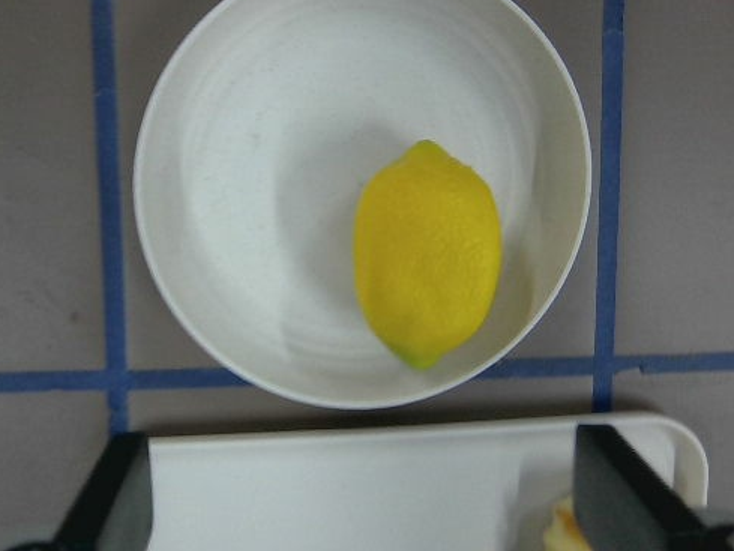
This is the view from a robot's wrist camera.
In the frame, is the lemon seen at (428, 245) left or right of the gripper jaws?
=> Right
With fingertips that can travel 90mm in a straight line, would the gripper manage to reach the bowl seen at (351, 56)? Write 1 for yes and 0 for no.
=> 0
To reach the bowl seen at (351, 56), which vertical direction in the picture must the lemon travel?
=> Up
